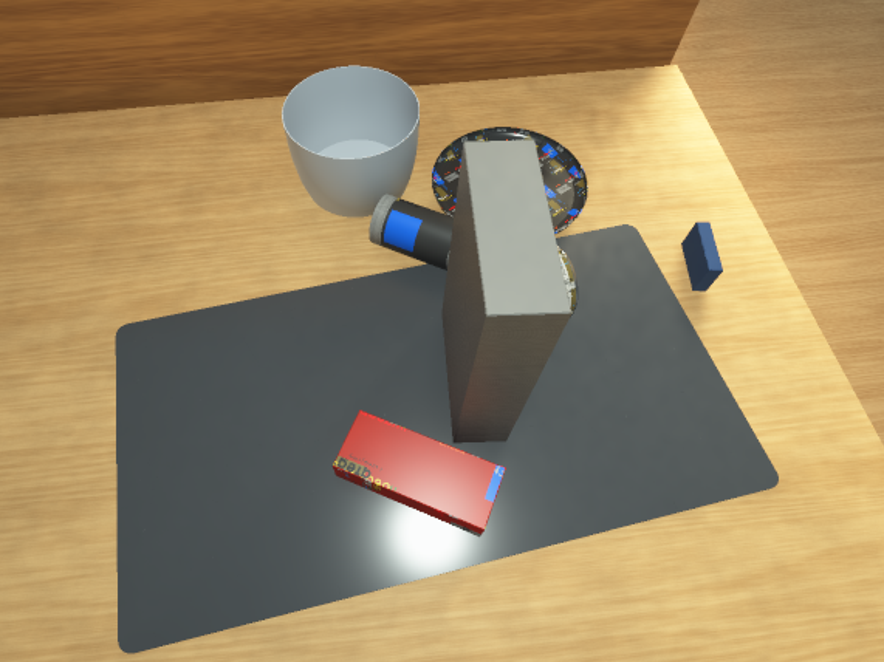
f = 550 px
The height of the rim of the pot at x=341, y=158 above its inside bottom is 3.9 inches.
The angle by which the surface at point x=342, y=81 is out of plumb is 1 degree.
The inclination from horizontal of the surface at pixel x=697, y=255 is 88 degrees.
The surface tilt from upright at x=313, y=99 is 2 degrees.
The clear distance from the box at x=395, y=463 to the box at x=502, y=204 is 0.6 inches.
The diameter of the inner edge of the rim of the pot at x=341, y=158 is 6.1 inches.
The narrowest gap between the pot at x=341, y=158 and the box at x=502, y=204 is 6.1 inches.
